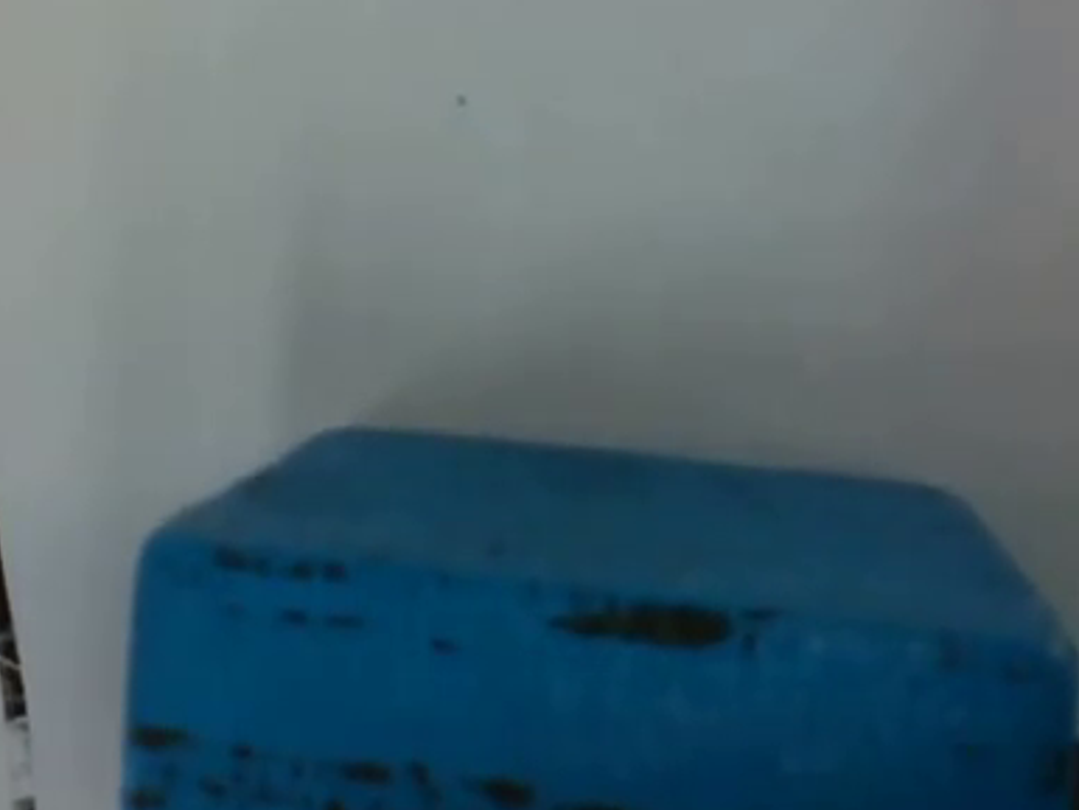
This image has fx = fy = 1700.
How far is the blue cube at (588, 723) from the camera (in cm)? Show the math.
Real span ≈ 5.2 cm
Edge pixels: (127, 723), (1074, 723)
Span in pixels = 1074 - 127 = 947 px
Distance = focal length · real span / span in pixels = 1700 · 5.2 / 947 = 9.3 cm
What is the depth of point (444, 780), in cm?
9.6
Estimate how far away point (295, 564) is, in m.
0.098
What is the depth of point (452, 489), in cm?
12.0
